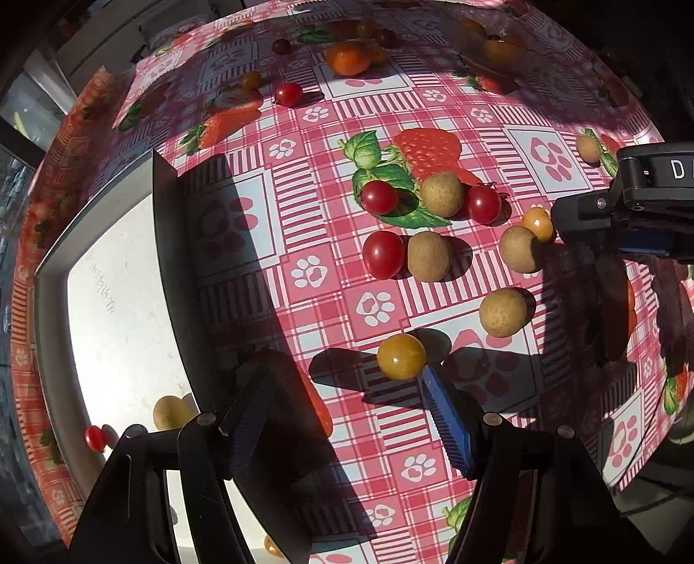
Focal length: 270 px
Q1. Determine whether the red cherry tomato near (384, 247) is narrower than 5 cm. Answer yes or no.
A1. yes

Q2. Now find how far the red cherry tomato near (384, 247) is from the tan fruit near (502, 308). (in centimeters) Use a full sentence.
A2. The segment joining the tan fruit near (502, 308) and the red cherry tomato near (384, 247) has a length of 6.5 cm.

